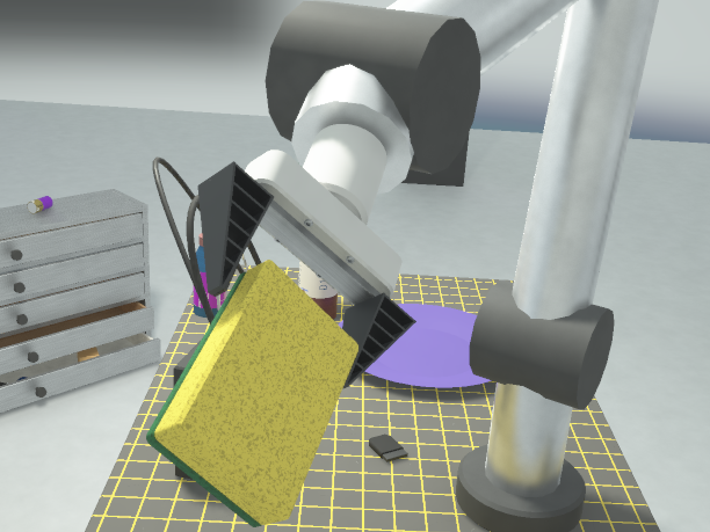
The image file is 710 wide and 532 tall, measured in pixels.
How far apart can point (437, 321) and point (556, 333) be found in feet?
1.714

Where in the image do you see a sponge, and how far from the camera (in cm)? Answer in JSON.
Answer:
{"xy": [256, 396], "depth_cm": 42.6}

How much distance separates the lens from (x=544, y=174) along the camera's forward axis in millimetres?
824

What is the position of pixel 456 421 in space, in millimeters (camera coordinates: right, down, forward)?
(126, 192, 1099)

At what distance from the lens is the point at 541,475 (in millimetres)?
894

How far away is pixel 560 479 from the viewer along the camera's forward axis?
0.935m

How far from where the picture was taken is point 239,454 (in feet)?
1.335

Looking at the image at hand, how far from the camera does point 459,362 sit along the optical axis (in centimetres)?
123.9

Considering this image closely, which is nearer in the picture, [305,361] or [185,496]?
[305,361]

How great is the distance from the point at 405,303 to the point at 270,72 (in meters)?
0.867

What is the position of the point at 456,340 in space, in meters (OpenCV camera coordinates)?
(0.149, 0.109, 1.303)

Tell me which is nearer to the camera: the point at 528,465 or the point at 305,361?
the point at 305,361

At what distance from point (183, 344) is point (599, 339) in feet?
2.039

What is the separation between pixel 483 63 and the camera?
632 mm

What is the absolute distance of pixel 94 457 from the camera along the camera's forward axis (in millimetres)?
2109

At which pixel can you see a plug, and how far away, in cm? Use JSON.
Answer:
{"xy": [388, 447], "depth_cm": 101.9}

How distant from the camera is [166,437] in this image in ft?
1.297

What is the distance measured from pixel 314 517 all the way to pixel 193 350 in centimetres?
21.5

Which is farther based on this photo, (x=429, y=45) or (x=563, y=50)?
(x=563, y=50)
